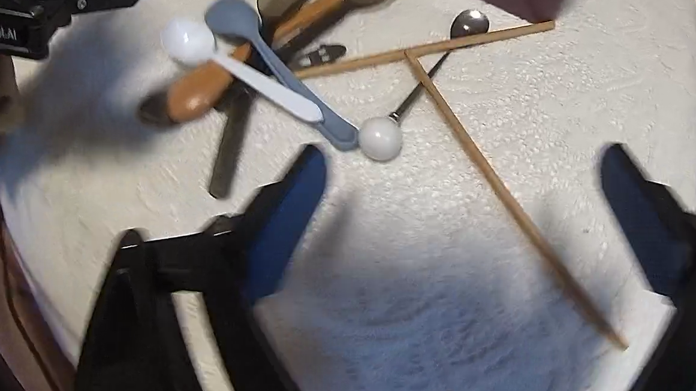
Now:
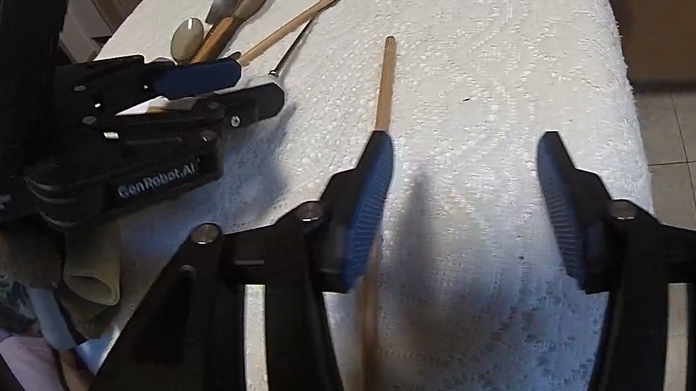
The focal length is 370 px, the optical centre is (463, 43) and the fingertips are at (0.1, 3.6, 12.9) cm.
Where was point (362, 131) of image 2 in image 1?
[481, 224]
